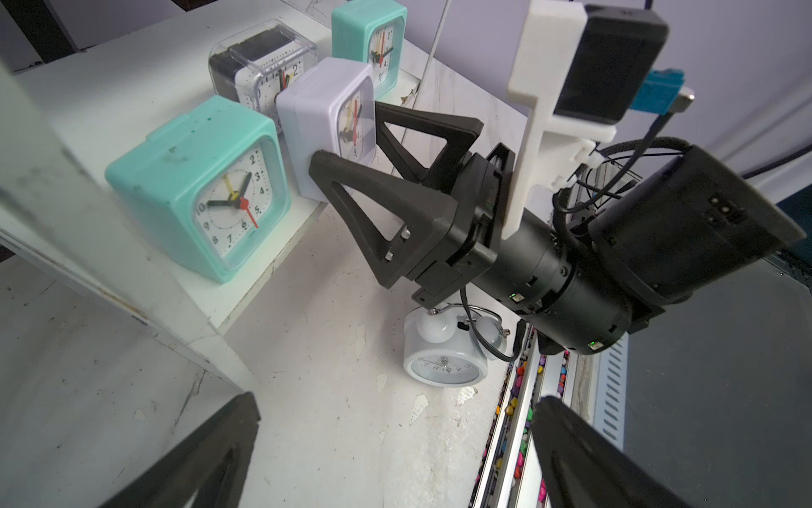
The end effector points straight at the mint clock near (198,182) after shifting 7.6 cm left and 6.1 cm up.
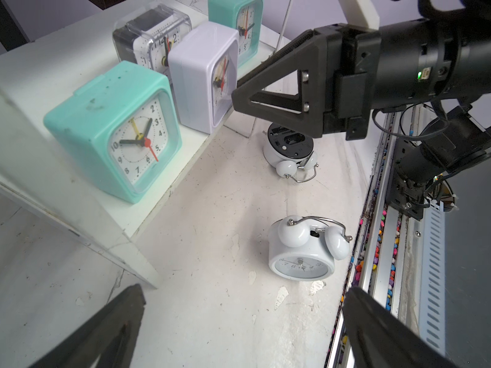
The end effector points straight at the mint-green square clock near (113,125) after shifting 6.5 cm left and 6.5 cm up.
